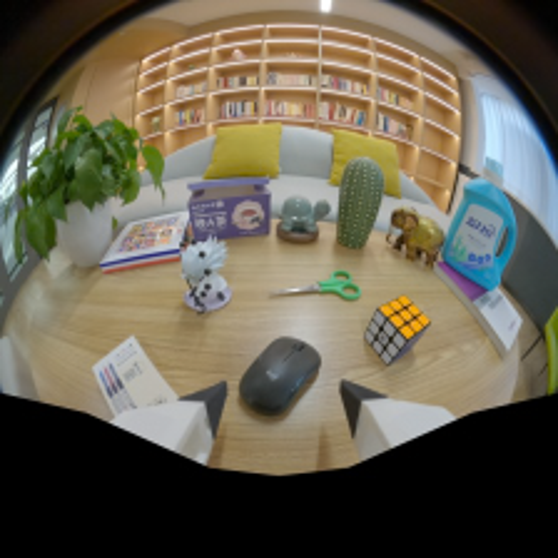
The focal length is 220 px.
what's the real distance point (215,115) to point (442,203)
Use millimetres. 2862 mm
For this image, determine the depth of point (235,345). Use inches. 9.6 in
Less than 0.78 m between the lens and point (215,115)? no
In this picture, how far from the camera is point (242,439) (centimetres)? 15.8 cm
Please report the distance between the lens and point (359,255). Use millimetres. 401 mm
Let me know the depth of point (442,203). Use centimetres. 200.3 cm
